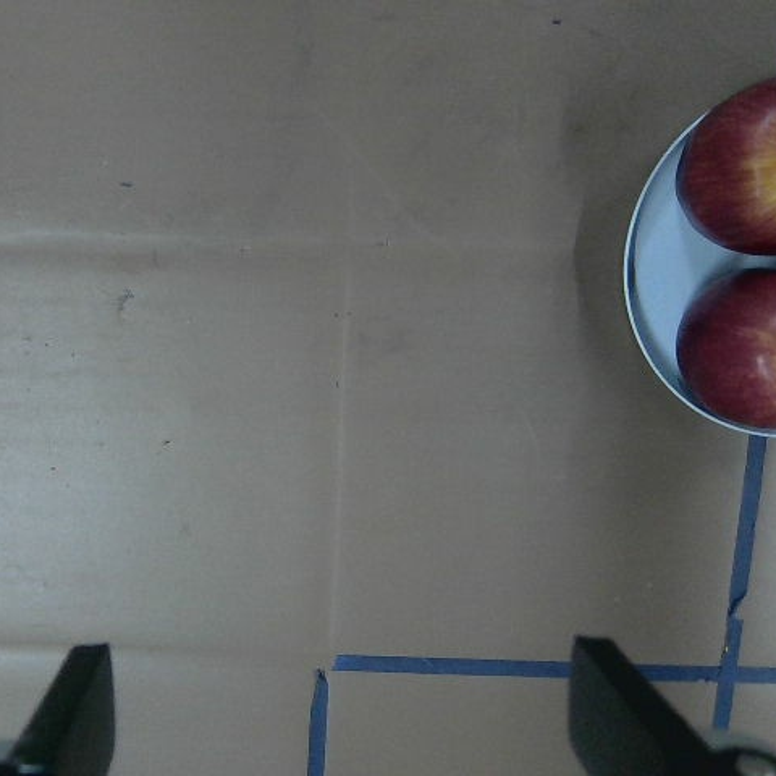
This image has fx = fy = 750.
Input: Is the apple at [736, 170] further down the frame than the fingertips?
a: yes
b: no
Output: b
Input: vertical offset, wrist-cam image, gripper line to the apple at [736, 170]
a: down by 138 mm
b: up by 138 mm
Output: b
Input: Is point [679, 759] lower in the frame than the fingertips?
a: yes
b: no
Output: a
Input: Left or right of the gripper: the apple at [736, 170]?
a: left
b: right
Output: b
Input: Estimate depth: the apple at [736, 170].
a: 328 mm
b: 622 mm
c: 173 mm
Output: a
